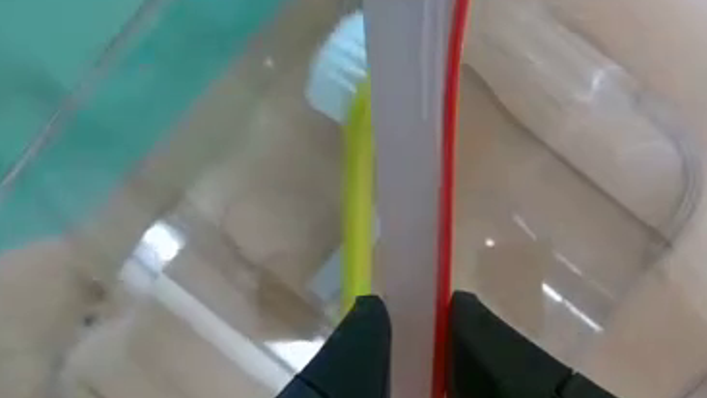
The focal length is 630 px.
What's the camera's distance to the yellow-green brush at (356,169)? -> Around 0.227 metres.
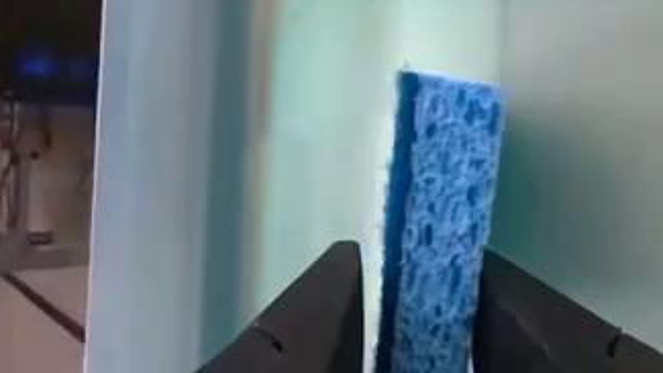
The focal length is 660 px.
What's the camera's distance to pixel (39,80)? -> Around 2.293 metres.
